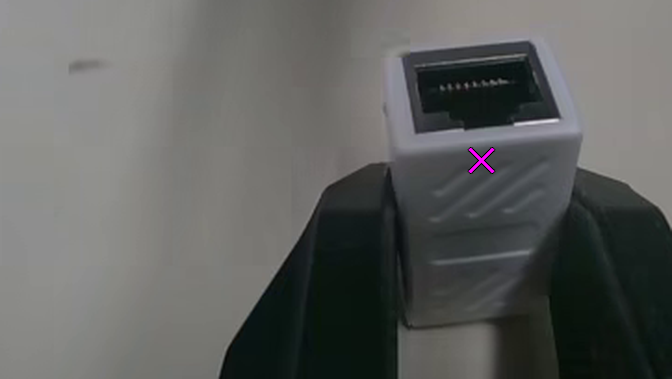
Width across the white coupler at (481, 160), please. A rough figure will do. 0.02 m
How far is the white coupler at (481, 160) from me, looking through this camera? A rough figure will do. 0.08 m
